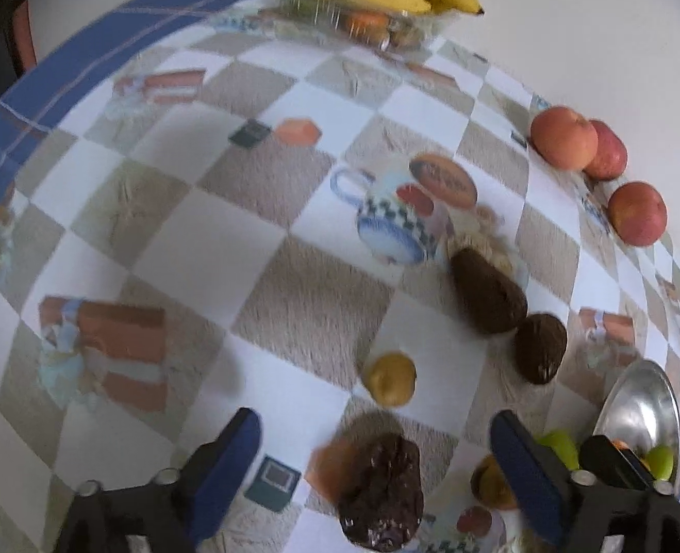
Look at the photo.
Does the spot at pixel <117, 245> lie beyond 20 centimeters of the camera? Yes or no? no
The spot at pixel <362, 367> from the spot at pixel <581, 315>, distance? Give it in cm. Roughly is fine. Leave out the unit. 18
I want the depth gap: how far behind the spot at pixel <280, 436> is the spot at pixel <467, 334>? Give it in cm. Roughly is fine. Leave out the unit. 4
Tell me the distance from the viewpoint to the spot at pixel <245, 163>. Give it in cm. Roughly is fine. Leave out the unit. 18
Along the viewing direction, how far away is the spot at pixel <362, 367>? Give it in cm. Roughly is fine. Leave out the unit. 15
